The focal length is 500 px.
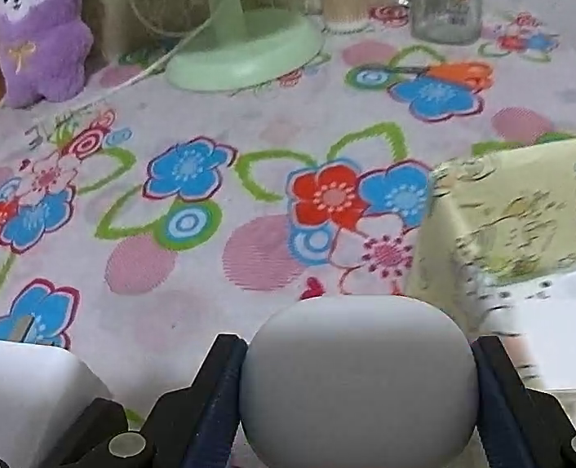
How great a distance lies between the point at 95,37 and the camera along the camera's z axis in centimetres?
59.9

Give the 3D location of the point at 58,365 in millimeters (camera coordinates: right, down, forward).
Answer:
(-59, 33, 116)

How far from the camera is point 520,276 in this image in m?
0.238

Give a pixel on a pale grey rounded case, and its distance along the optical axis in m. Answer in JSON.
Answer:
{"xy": [360, 389], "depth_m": 0.104}

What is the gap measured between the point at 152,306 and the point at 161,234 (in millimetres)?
62

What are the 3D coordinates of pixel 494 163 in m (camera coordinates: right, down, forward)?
(0.084, -0.029, 0.193)

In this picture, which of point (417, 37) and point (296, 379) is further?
point (417, 37)

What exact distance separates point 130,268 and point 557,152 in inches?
10.42

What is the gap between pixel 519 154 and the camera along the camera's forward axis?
0.636 ft

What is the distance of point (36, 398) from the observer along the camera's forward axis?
0.109m

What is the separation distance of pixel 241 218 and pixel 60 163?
215mm

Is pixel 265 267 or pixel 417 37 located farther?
pixel 417 37

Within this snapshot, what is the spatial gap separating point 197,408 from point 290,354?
2.8 cm

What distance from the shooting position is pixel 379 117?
1.311 feet

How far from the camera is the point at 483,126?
1.212 ft

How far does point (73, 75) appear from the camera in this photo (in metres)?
0.528

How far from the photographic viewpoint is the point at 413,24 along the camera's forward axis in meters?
0.489

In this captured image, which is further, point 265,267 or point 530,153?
point 265,267
